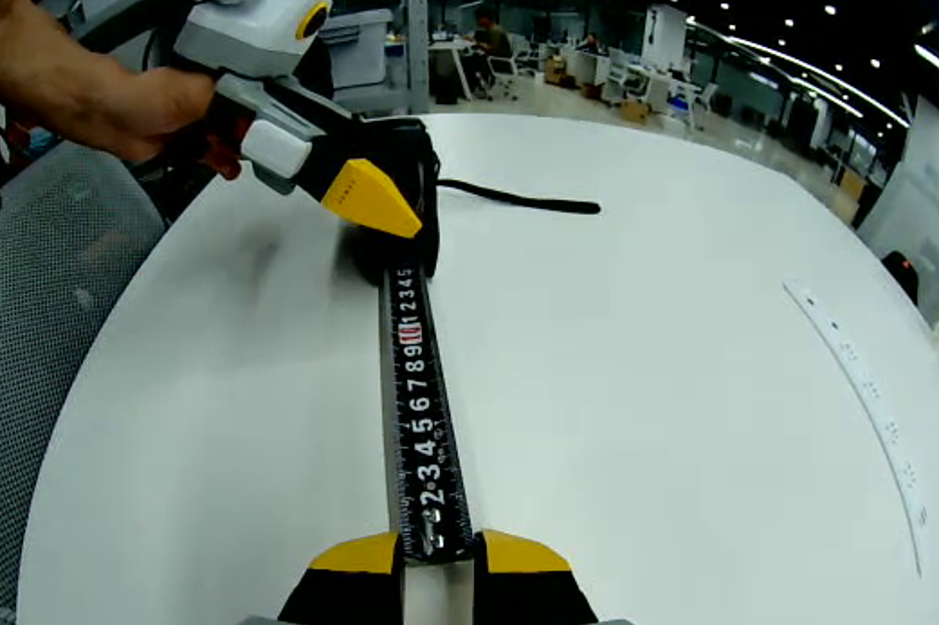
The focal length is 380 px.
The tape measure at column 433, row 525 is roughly 24 millimeters across.
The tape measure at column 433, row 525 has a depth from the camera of 112 millimeters.
